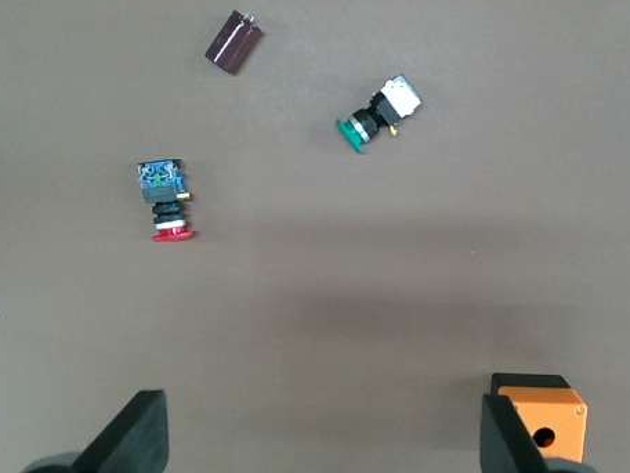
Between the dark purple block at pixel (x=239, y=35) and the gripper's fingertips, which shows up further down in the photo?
The gripper's fingertips
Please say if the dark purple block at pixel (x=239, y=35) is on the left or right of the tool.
Left
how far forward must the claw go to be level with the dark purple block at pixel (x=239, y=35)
About 35.3 centimeters
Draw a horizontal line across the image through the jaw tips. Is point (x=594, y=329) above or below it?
Above
